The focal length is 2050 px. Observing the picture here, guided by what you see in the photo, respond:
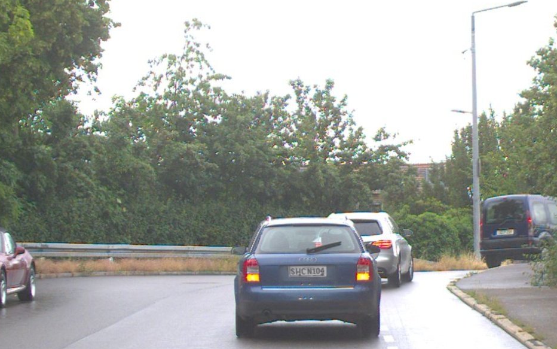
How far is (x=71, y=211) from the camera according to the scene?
53.9 m

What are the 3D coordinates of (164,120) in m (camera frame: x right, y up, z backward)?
(-3.41, 1.59, -61.30)

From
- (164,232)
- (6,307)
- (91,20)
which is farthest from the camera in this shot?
(164,232)

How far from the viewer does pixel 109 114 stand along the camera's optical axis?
2173 inches

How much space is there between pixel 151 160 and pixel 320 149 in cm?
604

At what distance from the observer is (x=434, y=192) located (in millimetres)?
74649

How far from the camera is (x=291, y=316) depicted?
23405 millimetres

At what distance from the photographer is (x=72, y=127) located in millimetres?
55070

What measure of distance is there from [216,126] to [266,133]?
1.59m

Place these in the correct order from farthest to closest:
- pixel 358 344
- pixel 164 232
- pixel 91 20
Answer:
pixel 164 232 → pixel 91 20 → pixel 358 344

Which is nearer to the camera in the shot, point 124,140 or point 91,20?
point 91,20

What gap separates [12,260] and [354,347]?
1087 centimetres

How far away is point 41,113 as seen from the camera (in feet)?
171

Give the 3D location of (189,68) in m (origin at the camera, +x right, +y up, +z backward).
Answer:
(-2.63, 3.12, -61.00)

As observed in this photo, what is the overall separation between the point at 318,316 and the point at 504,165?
169 feet

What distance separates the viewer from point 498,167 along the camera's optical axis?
73.7 metres

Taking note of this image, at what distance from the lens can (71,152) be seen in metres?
54.4

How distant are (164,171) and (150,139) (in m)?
1.01

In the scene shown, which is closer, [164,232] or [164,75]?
[164,232]

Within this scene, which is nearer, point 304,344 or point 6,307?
point 304,344

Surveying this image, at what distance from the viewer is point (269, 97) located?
208 feet

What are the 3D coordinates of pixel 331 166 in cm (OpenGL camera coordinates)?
(163, 24, -6258)

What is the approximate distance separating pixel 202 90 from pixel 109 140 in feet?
19.5
